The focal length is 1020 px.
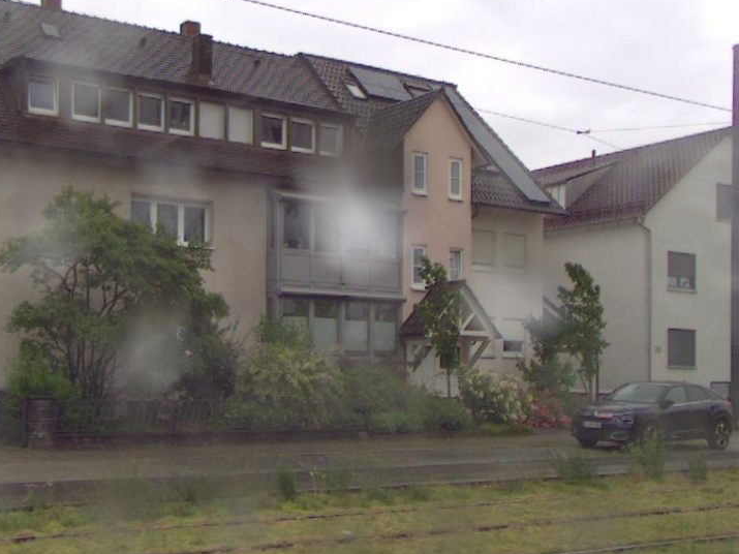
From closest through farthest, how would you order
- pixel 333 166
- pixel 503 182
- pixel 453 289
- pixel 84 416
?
1. pixel 84 416
2. pixel 453 289
3. pixel 333 166
4. pixel 503 182

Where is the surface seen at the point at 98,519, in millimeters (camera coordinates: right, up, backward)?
(-2619, -2254, -9481)

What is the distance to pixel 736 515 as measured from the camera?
1153 centimetres

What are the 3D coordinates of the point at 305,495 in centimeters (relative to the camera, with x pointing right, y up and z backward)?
(-75, -245, -1178)

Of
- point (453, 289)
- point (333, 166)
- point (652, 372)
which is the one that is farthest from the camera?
point (652, 372)

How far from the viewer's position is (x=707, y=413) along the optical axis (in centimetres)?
2553

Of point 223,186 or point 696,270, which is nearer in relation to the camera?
point 223,186

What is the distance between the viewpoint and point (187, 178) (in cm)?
2726

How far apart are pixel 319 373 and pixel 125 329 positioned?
530cm

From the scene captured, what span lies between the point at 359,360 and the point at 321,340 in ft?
7.99

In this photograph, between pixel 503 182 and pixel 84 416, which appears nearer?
pixel 84 416

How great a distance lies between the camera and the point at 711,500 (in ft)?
42.0

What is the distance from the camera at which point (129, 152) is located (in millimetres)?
25693

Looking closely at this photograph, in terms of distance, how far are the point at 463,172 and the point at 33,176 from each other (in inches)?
550

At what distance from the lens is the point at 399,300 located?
30993 mm

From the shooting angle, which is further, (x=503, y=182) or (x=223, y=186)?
(x=503, y=182)

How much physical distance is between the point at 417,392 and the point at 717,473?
37.2ft

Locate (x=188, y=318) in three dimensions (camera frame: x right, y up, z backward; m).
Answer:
(-4.05, -0.89, -22.47)

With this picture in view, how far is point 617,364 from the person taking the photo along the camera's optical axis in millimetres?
40282

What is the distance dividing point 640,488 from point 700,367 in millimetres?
29551

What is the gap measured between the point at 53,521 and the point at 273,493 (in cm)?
299

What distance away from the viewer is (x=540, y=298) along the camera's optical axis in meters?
36.0

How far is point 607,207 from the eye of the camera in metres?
41.0
